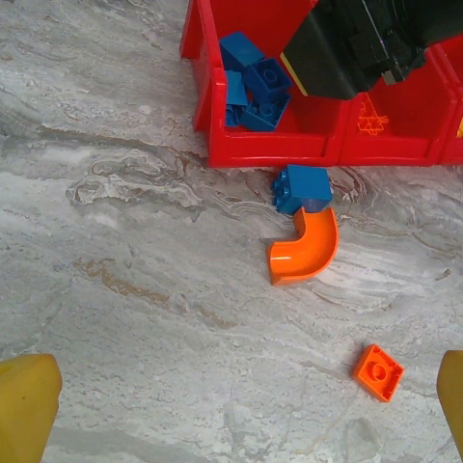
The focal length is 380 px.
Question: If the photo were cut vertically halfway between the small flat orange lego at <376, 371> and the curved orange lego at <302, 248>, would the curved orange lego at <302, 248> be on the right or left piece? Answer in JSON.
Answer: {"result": "left"}

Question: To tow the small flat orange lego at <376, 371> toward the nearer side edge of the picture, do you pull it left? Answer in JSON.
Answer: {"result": "no"}

